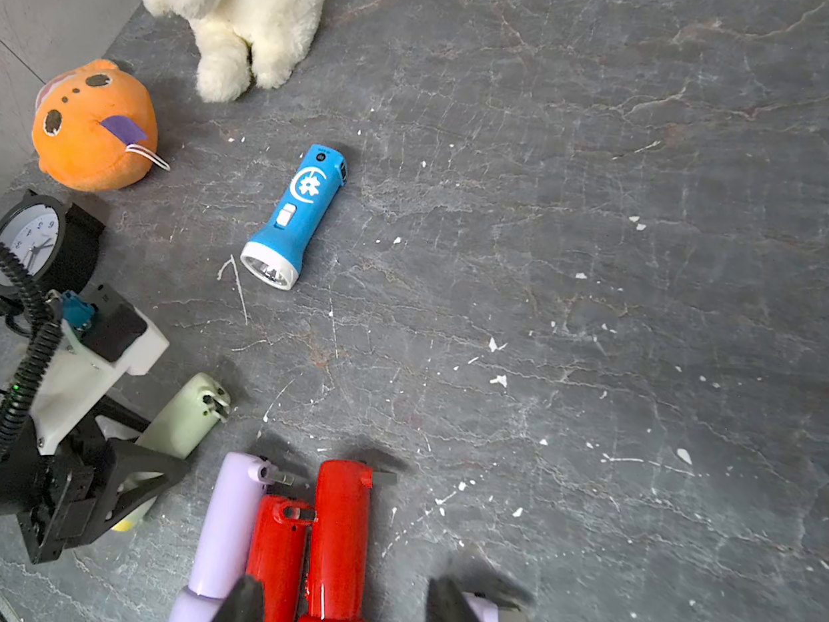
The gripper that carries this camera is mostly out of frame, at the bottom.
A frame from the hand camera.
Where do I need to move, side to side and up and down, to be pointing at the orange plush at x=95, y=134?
Left by 22.8 cm; up by 6.2 cm
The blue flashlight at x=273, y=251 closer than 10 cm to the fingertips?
No
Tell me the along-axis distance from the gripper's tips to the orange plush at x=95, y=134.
Roughly 36.6 cm
